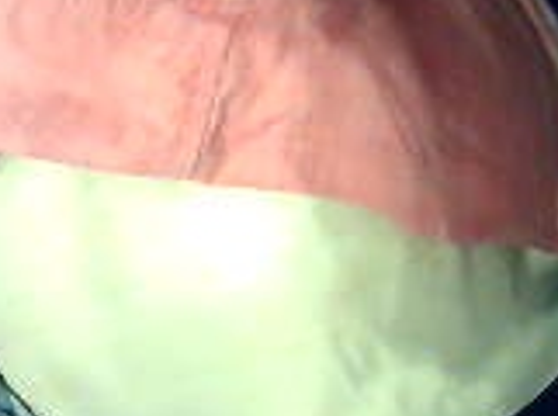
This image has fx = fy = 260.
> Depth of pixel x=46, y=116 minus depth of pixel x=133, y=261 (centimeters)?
Approx. -3.2 centimeters
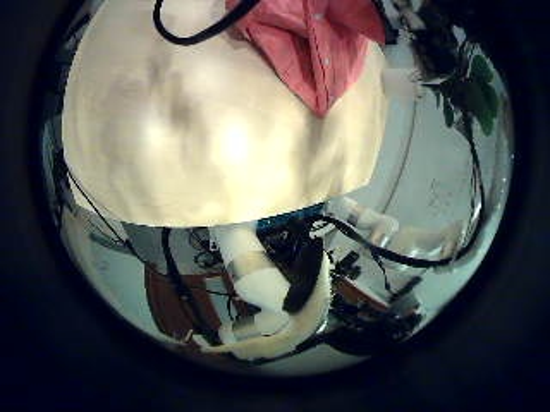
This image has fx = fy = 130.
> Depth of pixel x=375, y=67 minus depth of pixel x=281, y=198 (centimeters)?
Approx. 14.5 centimeters
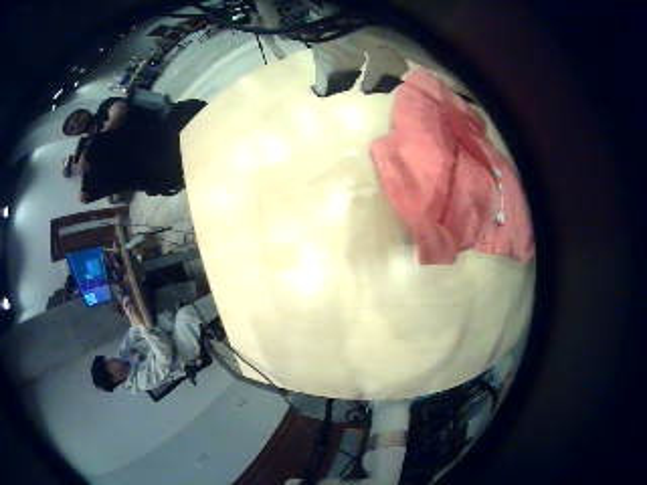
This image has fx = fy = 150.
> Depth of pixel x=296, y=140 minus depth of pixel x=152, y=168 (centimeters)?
Approx. -41.2 centimeters
